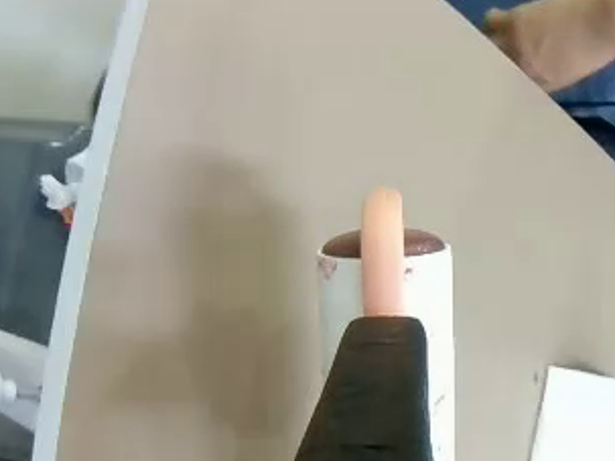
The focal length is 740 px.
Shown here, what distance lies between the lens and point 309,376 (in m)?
0.300

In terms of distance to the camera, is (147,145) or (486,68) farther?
(486,68)

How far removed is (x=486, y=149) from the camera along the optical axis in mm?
394

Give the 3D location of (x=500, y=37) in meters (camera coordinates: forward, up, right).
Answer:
(0.648, 0.180, 0.175)

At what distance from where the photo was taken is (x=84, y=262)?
226 mm

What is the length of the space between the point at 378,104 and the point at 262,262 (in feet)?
0.313

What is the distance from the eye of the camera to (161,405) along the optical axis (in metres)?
0.247

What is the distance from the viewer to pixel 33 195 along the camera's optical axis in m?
0.730

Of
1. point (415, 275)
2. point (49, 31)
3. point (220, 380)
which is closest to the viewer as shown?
point (415, 275)

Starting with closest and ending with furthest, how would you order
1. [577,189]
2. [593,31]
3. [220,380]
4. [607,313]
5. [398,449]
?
[398,449]
[220,380]
[577,189]
[607,313]
[593,31]

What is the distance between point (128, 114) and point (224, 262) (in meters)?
0.065

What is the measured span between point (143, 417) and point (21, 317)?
0.576 m

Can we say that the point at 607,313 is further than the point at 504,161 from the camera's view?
Yes

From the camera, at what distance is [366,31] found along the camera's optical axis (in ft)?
1.044

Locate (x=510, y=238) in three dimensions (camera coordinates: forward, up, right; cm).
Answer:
(41.6, -0.3, 11.7)

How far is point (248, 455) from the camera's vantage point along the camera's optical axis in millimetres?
276

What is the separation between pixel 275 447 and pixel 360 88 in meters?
0.156

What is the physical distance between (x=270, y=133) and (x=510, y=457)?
0.898 ft

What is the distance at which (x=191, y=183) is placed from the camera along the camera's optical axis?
25.4cm

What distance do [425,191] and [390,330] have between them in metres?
0.190

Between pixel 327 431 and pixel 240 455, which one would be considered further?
pixel 240 455

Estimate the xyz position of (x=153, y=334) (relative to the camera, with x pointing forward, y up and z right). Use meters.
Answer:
(0.244, -0.034, -0.052)

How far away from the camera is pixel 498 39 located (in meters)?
0.650
